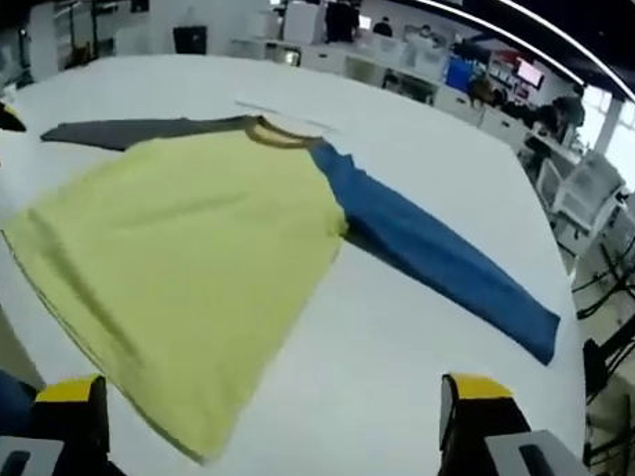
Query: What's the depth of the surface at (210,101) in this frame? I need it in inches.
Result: Approximately 23.0 in.
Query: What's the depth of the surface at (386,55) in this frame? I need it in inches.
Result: Approximately 78.9 in.
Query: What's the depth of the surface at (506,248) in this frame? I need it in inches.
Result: Approximately 14.3 in.
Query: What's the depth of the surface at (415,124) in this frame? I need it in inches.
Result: Approximately 27.8 in.
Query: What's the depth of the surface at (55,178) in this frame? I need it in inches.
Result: Approximately 11.7 in.
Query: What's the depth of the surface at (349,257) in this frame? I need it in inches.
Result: Approximately 11.2 in.
